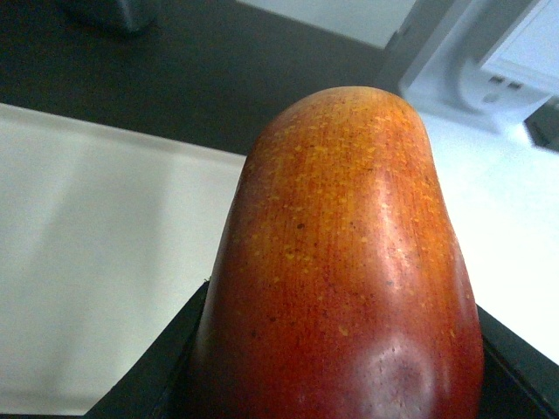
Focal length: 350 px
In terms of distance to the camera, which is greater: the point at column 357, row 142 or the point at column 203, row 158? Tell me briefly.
It's the point at column 203, row 158.
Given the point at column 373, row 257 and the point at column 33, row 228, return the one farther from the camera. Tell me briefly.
I'd go with the point at column 33, row 228.
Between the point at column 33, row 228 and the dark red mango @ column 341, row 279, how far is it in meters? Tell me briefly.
Best guess: 0.265 m.
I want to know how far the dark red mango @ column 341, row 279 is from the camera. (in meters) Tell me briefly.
Its depth is about 0.060 m.
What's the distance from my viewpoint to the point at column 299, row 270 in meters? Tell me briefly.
It's roughly 0.061 m from the lens.
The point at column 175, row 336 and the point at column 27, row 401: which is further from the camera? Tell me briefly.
It would be the point at column 27, row 401.
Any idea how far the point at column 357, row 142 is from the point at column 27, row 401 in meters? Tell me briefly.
About 0.231 m apart.
